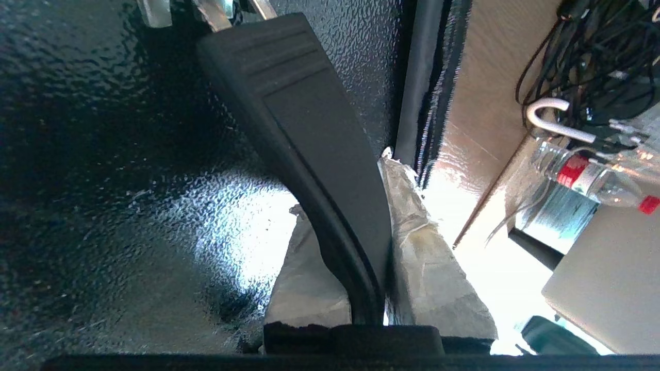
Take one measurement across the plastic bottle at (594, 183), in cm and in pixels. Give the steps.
Physical span ~ 6.2 cm
Endpoints: (588, 197), (603, 165)
Span in the image = sqrt((603 - 588)**2 + (197 - 165)**2) = 35 px
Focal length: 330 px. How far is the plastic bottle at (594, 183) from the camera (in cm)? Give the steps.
Distance = focal length * physical span / span in the image = 330 * 6.2 / 35 = 58.5 cm
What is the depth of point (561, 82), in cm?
55.4
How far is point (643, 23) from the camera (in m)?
0.518
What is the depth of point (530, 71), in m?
0.518
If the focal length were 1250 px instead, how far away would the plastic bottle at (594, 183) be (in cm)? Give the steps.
Distance = focal length * physical span / span in the image = 1250 * 6.2 / 35 = 221.4 cm
